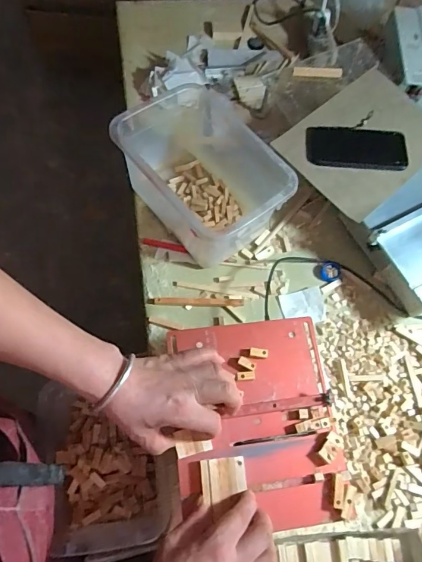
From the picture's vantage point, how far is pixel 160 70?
0.788 m

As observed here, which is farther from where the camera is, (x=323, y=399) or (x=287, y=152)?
(x=287, y=152)

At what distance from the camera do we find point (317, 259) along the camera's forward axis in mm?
707

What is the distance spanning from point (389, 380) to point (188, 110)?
59.9 centimetres

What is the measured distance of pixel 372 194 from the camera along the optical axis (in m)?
0.655

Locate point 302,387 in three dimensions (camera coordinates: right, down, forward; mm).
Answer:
(114, 133, 509)

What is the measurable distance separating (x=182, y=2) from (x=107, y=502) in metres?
0.999

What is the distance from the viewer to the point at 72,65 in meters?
1.487

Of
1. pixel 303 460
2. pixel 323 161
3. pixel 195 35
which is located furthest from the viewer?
pixel 195 35

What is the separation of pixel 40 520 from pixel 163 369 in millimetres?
208

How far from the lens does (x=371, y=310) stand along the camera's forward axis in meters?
0.684

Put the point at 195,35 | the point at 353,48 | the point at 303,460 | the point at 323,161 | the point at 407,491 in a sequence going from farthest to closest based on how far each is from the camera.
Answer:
the point at 195,35
the point at 353,48
the point at 323,161
the point at 407,491
the point at 303,460

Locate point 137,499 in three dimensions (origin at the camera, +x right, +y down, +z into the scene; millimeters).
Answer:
(-113, 333, 622)

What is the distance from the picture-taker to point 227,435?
480 millimetres

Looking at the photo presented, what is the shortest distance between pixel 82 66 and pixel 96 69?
50 mm

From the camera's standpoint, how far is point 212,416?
1.428ft

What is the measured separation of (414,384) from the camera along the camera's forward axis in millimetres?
637

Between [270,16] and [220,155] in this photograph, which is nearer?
[220,155]

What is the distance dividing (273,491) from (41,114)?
161.0 cm

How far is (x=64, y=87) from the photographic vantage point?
5.130ft

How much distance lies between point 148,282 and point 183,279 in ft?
0.188

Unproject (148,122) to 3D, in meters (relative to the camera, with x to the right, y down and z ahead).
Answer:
(-0.119, -0.301, 0.775)

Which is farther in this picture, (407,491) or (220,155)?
(220,155)
